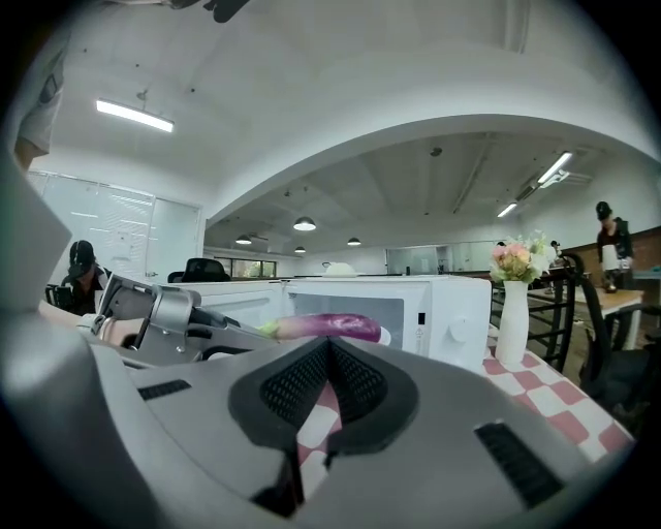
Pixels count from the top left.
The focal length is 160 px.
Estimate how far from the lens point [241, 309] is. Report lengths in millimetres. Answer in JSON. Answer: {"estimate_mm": 299}
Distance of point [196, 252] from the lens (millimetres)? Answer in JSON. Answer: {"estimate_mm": 2394}
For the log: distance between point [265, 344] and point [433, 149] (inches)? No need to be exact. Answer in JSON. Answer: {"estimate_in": 117}
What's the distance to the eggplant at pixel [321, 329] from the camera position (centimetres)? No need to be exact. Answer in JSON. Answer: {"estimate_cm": 17}
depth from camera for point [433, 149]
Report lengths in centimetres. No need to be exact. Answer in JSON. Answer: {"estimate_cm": 184}
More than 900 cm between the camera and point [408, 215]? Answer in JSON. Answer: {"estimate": false}
